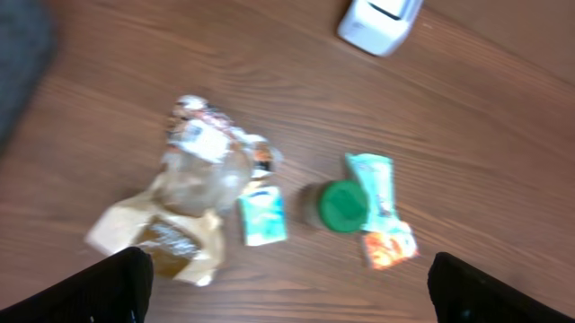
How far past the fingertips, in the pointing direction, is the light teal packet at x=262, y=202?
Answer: 25.5 centimeters
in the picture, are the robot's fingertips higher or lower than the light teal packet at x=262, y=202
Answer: Lower
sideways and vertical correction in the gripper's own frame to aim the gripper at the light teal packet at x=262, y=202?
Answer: Left by 3.4 centimeters, down by 14.7 centimeters
